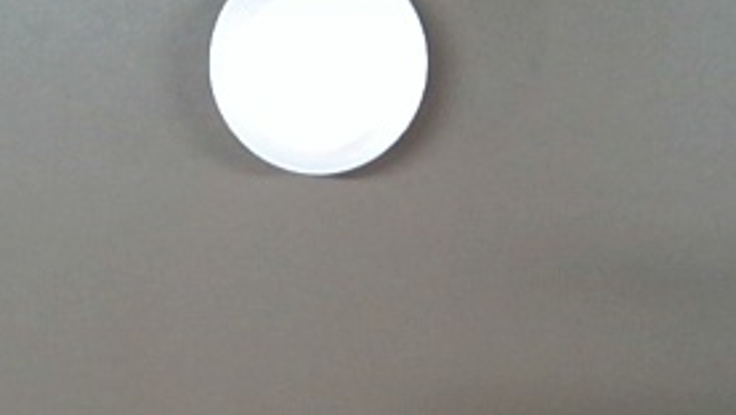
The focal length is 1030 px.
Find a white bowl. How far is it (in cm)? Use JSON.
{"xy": [317, 59], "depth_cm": 60.4}
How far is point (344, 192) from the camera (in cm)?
62.3
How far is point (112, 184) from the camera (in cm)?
62.6
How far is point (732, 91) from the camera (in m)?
0.601
